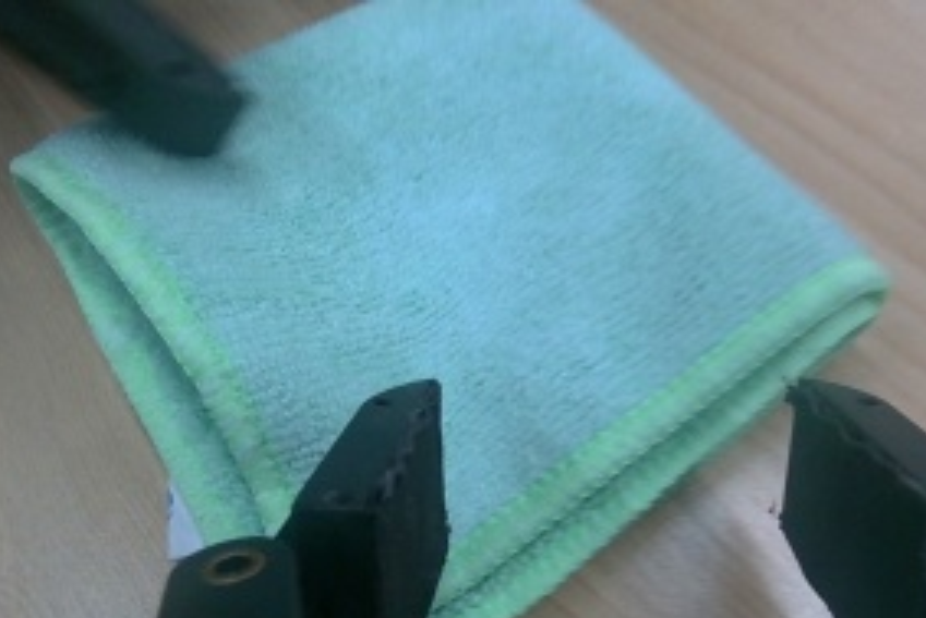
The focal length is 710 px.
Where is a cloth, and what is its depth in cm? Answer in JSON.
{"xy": [489, 230], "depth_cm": 13.1}
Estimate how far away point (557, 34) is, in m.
0.157
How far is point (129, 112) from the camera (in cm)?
12.0
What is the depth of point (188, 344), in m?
0.101
